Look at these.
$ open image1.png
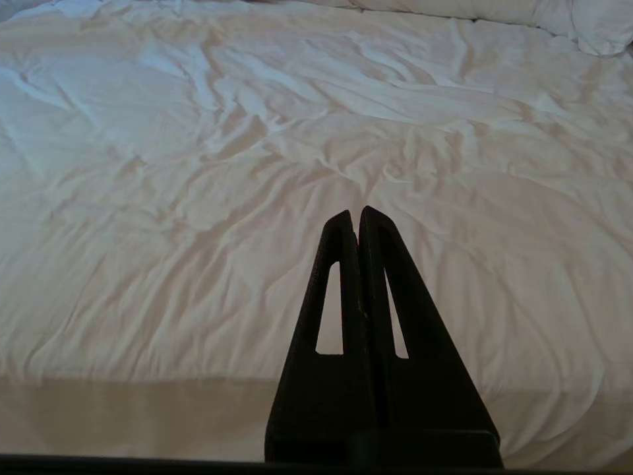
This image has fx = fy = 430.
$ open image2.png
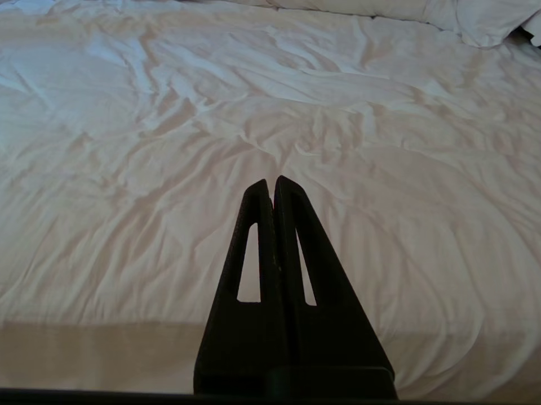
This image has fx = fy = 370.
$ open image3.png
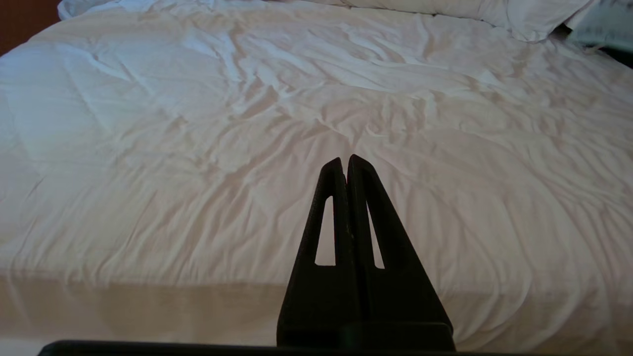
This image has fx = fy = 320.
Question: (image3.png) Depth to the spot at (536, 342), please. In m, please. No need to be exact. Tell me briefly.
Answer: In camera coordinates, the spot at (536, 342) has a depth of 0.41 metres.

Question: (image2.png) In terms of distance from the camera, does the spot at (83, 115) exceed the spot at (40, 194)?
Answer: Yes

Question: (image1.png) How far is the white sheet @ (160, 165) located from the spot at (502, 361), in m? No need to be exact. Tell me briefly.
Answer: The distance from the white sheet @ (160, 165) to the spot at (502, 361) is 0.47 metres.

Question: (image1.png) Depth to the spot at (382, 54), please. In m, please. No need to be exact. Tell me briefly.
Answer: Looking through the camera, the spot at (382, 54) is about 0.92 metres away.

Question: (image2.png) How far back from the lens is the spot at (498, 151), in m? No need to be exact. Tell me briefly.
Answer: The spot at (498, 151) sits 0.63 metres from the camera.

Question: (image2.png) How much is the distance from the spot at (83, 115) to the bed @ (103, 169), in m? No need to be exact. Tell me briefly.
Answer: Going straight from the spot at (83, 115) to the bed @ (103, 169) covers 0.16 metres.

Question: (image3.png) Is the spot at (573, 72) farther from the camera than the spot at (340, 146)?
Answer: Yes

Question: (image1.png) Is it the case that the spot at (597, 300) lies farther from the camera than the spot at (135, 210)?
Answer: No

